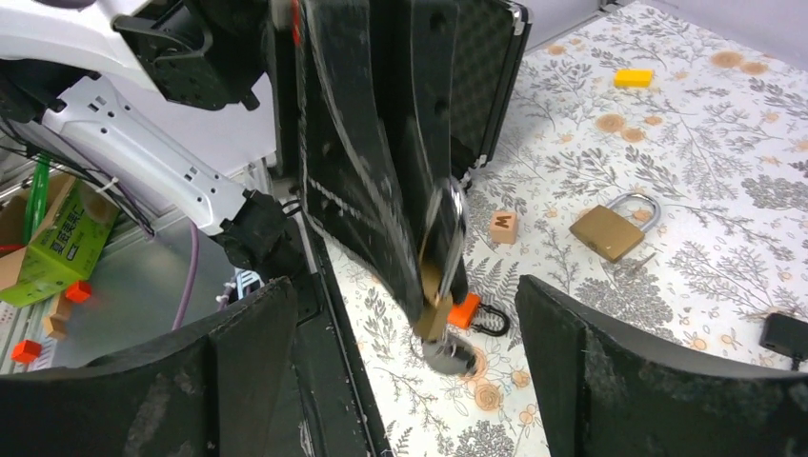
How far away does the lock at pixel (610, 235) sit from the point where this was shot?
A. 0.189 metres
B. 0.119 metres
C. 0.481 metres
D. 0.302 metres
C

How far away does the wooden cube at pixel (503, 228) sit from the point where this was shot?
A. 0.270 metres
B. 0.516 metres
B

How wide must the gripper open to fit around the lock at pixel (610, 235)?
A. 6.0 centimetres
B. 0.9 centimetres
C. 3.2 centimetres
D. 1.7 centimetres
A

